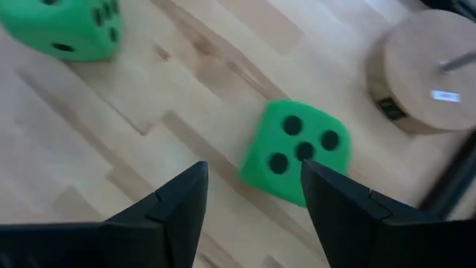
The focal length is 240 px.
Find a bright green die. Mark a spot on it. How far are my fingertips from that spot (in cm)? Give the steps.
Where the fingertips would meet: at (260, 174), depth: about 10.9 cm
Bright green die: at (300, 134), depth: about 19.5 cm
Ahead = object depth - fingertip depth = 19.5 - 10.9 = 8.6 cm
Right of the fingertips: about 4.0 cm
Down from the fingertips: about -1.7 cm
Total distance = sqrt(ahead^2 + right^2 + down^2) = sqrt(8.6^2 + 4.0^2 + (-1.7)^2) = 9.6 cm
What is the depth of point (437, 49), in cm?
26.5
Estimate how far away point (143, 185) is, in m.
0.258
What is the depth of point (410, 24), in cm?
26.8
